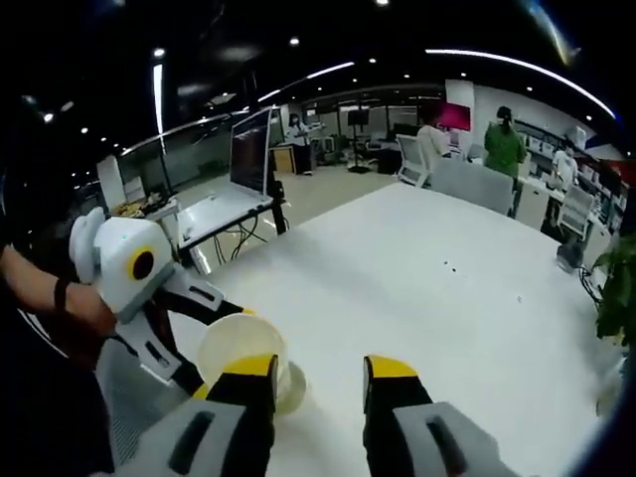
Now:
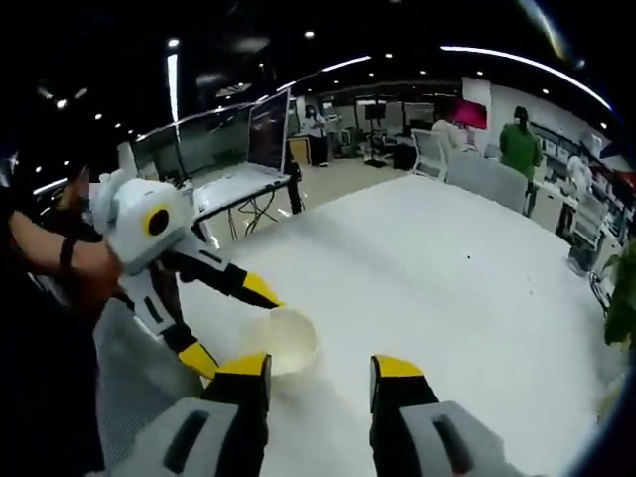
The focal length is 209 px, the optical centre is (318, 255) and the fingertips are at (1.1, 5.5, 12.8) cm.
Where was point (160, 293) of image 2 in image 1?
[158, 332]
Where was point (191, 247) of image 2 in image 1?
[181, 285]
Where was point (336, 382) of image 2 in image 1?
[326, 408]
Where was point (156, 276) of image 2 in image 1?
[151, 315]
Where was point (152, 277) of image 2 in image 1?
[148, 318]
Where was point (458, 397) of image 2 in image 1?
[452, 399]
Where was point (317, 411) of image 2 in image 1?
[309, 433]
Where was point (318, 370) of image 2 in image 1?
[307, 399]
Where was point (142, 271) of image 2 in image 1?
[135, 316]
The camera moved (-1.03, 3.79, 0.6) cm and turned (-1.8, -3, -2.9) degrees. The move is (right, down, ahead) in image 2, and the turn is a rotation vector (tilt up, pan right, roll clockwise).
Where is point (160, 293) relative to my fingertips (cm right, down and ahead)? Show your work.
In image 1: (158, 332)
Lens distortion: too large to triangulate
Depth by eye ≈ 15.3 cm
Right of the camera ≈ -14.9 cm
Down from the camera ≈ 3.6 cm
From the fingertips = (right, down, depth) − fingertips = (-14.9, 3.6, 15.3) − (1.1, 5.5, 12.8) = (-16.0, -1.9, 2.5) cm
Would the fingertips close on that exact spot? no
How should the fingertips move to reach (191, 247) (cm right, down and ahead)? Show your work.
In image 1: (181, 285)
Lens distortion: too large to triangulate
Depth by eye ≈ 17.9 cm
Right of the camera ≈ -12.6 cm
Down from the camera ≈ -0.7 cm
From the fingertips = (right, down, depth) − fingertips = (-12.6, -0.7, 17.9) − (1.1, 5.5, 12.8) = (-13.7, -6.2, 5.1) cm
Would the fingertips close on that exact spot? no
